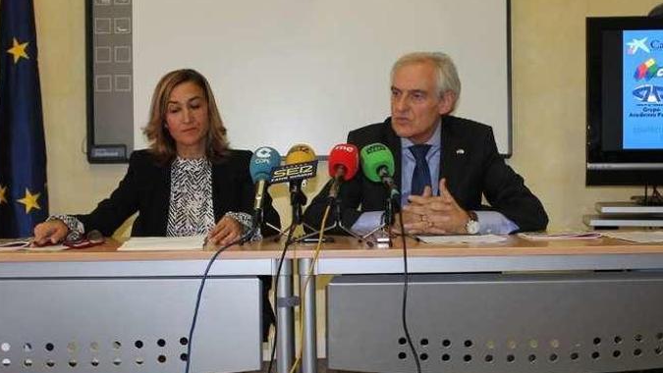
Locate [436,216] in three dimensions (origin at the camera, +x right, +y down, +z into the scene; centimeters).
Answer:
(27, 8, 196)

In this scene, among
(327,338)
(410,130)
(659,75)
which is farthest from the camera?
(659,75)

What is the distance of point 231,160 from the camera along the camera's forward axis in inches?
96.4

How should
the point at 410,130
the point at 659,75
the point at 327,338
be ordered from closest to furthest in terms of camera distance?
the point at 327,338
the point at 410,130
the point at 659,75

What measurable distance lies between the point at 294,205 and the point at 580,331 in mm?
678

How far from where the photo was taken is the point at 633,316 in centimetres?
161

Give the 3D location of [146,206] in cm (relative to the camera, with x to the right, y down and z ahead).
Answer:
(-59, 6, 240)

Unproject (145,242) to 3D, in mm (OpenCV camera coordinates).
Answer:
(-441, 134, 1796)

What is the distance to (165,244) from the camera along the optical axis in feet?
5.74

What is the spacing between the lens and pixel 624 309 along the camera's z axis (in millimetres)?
1605

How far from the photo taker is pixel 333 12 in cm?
345

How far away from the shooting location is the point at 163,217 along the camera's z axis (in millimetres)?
2389

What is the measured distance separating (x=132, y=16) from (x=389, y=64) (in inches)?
46.8

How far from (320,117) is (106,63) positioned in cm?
100

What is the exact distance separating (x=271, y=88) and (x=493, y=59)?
1.02 meters

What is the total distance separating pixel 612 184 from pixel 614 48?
0.55 meters

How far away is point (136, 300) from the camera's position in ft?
5.31

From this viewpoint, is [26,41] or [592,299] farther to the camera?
[26,41]

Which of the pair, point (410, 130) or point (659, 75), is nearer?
point (410, 130)

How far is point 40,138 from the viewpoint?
3.29 meters

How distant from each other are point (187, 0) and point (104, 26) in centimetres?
39

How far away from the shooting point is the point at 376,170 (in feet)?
5.91
